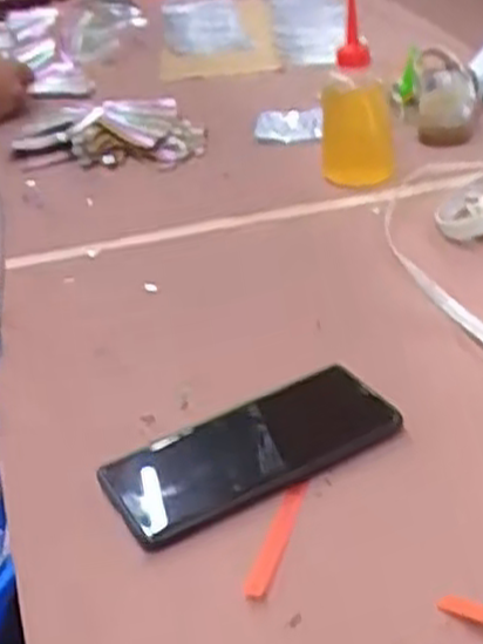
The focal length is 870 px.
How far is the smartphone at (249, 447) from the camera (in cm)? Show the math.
Opposite edges: (118, 513), (381, 396)
True size across the line of sight ≈ 16.3 cm
Apparent size = √((381 − 118)² + (513 − 396)²) = 288 px
Distance from the camera = focal length × true size ÷ apparent size = 870 × 16.3 ÷ 288 = 49.2 cm
